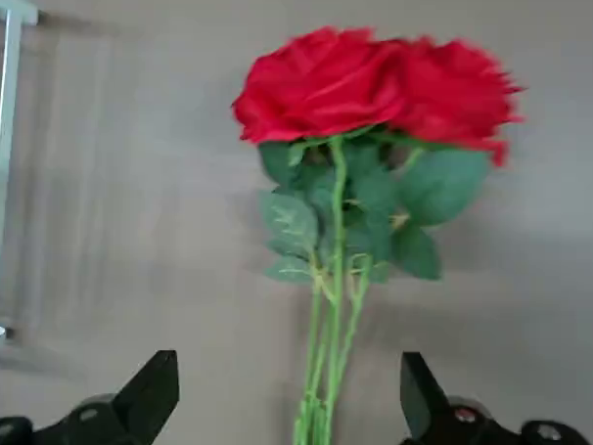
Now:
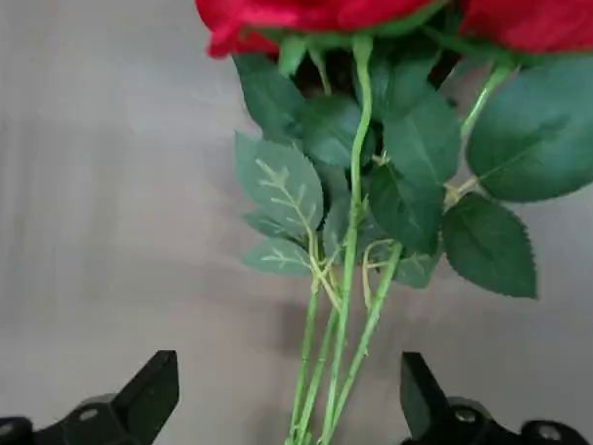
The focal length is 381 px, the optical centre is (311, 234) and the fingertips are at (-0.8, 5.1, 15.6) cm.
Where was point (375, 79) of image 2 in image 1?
[346, 154]
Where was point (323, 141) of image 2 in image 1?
[317, 191]
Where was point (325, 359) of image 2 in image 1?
[326, 341]
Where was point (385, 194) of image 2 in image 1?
[357, 223]
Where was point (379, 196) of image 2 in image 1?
[354, 224]
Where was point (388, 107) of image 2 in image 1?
[355, 170]
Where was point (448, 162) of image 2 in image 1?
[391, 204]
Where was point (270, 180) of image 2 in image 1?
[282, 218]
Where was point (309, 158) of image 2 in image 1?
[308, 203]
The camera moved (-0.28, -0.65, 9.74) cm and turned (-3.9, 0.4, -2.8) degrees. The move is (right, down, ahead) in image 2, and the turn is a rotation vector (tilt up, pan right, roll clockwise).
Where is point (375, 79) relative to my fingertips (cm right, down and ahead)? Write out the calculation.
In image 1: (346, 154)
Lens distortion: small
Corrected for the turn = (346, 154) rotated by (3.9, -0.4, 2.8) degrees = (348, 128)
Parallax in y = 128 - 79 = 49 px
Pixels from centre = 128 - 234 = -106 px
Depth = (focal length * move down - pixels from centre * move ahead) / parallax = (381 * (-0.65) - (-106) * 9.74) / 49 = (-247.65 - (-1032.44)) / 49 = 784.79 / 49 = 16.0 cm
Right of the camera = (x - centre x) * depth / focal length = (375 - 311) * 16.0 / 381 = 2.7 cm
Down from the camera = (y - centre y) * depth / focal length = (79 - 234) * 16.0 / 381 = -6.5 cm
From the fingertips = (right, down, depth) - fingertips = (2.7, -6.5, 16.0) - (-0.8, 5.1, 15.6) = (3.5, -11.6, 0.4) cm
Would the fingertips close on that exact spot? no
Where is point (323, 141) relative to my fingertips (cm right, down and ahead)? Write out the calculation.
In image 1: (317, 191)
Lens distortion: small
Corrected for the turn = (317, 191) rotated by (3.9, -0.4, 2.8) degrees = (317, 165)
Parallax in y = 165 - 141 = 24 px
Pixels from centre = 165 - 234 = -69 px
Depth = (focal length * move down - pixels from centre * move ahead) / parallax = (381 * (-0.65) - (-69) * 9.74) / 24 = (-247.65 - (-672.06)) / 24 = 424.41 / 24 = 17.7 cm
Right of the camera = (x - centre x) * depth / focal length = (323 - 311) * 17.7 / 381 = 0.6 cm
Down from the camera = (y - centre y) * depth / focal length = (141 - 234) * 17.7 / 381 = -4.3 cm
From the fingertips = (right, down, depth) - fingertips = (0.6, -4.3, 17.7) - (-0.8, 5.1, 15.6) = (1.4, -9.4, 2.1) cm
Would the fingertips close on that exact spot? no
